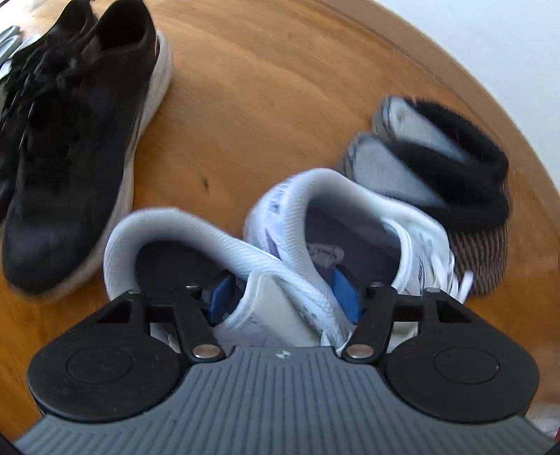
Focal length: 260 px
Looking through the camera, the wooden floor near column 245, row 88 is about 29 centimetres away.
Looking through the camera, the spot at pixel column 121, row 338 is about 6 centimetres away.
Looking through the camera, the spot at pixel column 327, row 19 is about 39 centimetres away.
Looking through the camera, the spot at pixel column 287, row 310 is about 12 centimetres away.
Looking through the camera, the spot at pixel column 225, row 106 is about 27 centimetres away.
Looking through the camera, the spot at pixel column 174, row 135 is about 24 centimetres away.
